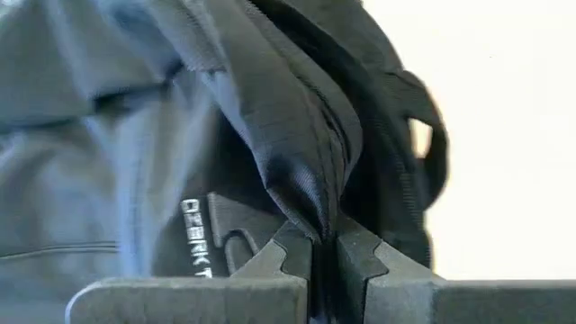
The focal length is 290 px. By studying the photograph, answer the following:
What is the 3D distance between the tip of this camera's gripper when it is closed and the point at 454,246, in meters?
0.151

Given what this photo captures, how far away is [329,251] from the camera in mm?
80

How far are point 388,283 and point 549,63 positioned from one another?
0.758 ft

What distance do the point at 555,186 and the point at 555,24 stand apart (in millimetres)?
108

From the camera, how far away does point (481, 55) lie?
20.2 centimetres

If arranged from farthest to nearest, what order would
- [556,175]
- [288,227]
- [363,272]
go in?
[556,175] → [288,227] → [363,272]

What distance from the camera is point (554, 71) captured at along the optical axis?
0.194 m

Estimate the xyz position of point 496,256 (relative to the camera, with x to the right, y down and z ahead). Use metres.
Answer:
(0.145, 0.064, 0.203)

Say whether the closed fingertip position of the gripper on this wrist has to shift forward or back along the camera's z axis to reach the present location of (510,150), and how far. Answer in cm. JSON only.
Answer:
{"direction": "forward", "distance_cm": 9.0}

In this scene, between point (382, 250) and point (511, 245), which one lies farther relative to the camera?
point (511, 245)

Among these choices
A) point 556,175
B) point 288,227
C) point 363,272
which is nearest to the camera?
point 363,272

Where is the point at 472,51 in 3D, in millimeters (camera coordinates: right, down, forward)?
(129, -80, 203)

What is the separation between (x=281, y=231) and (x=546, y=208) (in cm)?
21.3

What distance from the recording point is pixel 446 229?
209mm

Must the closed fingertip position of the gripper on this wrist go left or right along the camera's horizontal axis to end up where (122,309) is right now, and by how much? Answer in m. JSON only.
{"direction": "left", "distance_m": 0.030}

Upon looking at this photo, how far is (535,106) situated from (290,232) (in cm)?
21.3

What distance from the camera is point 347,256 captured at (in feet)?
0.224

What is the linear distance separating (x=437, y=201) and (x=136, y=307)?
21.6 centimetres

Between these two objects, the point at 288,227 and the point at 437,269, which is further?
the point at 437,269

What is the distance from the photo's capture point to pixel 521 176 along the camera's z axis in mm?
199

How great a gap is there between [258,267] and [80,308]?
3.1 centimetres

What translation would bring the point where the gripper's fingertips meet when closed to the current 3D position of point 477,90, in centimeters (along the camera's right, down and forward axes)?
(12.2, -7.1, 9.3)

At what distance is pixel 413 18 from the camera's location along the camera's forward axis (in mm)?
210

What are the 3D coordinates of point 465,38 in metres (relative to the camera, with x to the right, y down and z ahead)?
(0.124, -0.089, 0.204)

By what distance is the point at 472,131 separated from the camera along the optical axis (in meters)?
0.204

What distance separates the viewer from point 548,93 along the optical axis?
195 millimetres
